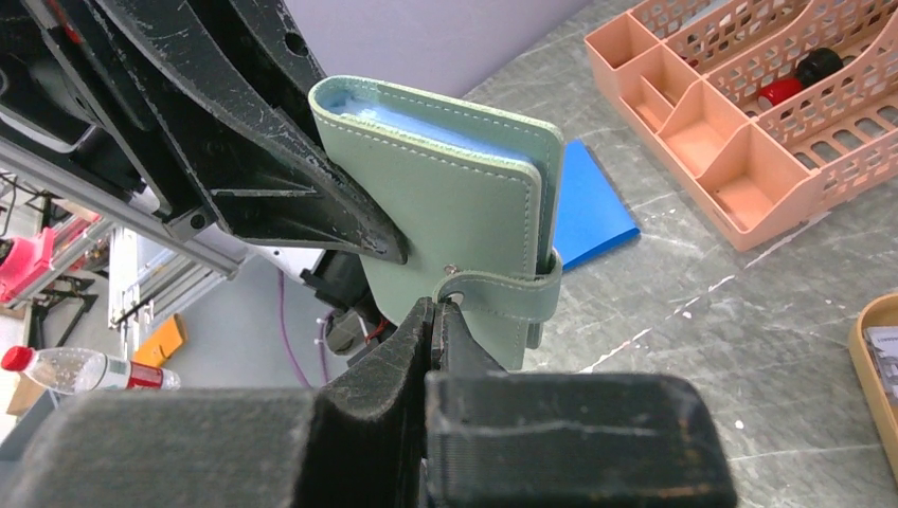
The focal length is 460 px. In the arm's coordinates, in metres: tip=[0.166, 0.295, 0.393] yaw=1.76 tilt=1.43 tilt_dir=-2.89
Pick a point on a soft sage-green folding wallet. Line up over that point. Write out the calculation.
Soft sage-green folding wallet: at (469, 200)
Going straight down, the gripper lands at: (612, 456)
Error right in the image ≈ 0.022 m, ignoring height (the point only appears left of the landing spot because of the viewpoint)
Error up in the image ≈ 0.019 m
Image right, in the arm's axes = (cos(yaw), sin(yaw)) = (cos(1.76), sin(1.76)) = (-0.188, 0.982)
Image up, in the arm's axes = (-sin(yaw), cos(yaw)) = (-0.982, -0.188)
Move = error right × image right + error up × image up = 0.022 × (-0.188, 0.982) + 0.019 × (-0.982, -0.188) = (-0.023, 0.018) m
New position = tip + move = (0.166, 0.295) + (-0.023, 0.018) = (0.143, 0.313) m
Distance to move = √((-0.023)² + 0.018²) = 0.029 m
Lined up before the move (within 0.02 m)? 0.029 ≥ 0.02, so no
